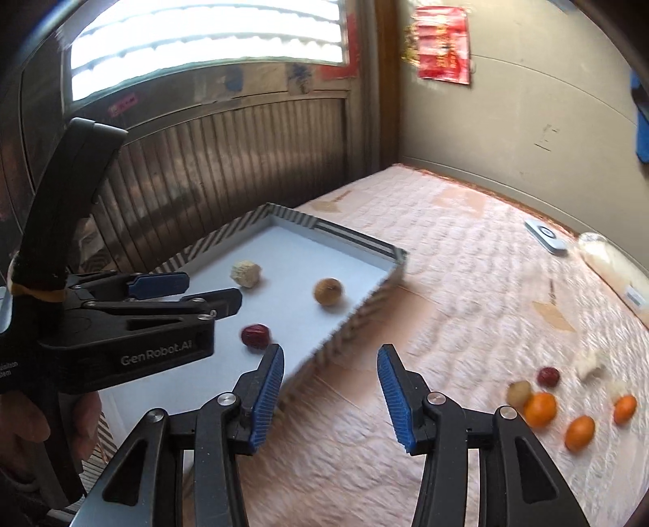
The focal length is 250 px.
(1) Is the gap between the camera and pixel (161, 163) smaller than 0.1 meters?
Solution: No.
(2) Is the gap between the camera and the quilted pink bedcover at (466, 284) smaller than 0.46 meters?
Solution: Yes.
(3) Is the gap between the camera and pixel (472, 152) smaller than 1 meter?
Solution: Yes.
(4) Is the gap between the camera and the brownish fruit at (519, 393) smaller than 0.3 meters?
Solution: Yes.
